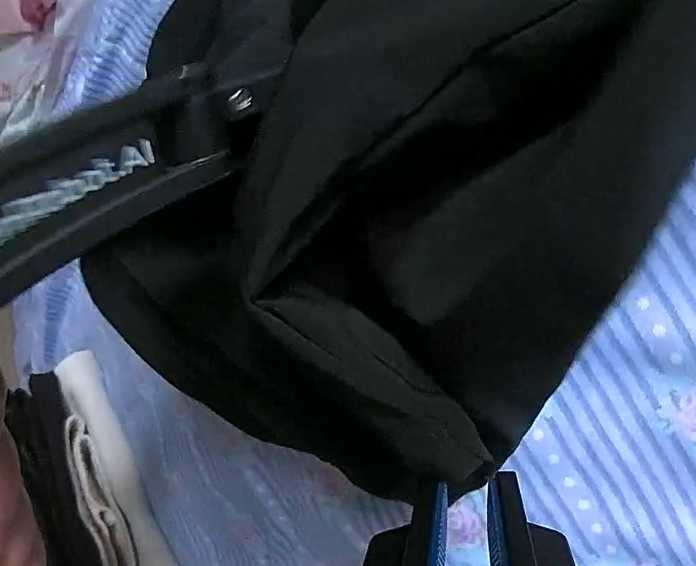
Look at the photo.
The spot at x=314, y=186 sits 5.3 inches from the camera.
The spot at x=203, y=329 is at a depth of 6.5 inches.
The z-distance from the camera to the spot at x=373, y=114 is 5.3 inches.
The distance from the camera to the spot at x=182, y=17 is 8.6 inches.
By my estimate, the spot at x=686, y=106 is 4.1 inches from the camera.
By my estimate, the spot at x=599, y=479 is 5.5 inches from the camera.
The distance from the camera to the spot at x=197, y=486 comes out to 12.2 inches.
